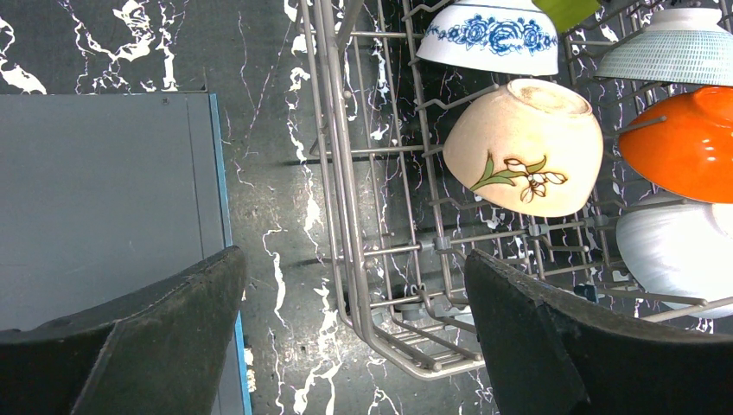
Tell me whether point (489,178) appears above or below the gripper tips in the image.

above

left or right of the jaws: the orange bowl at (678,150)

right

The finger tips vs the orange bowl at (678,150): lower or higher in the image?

lower

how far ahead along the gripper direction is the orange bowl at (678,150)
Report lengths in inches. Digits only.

5.9

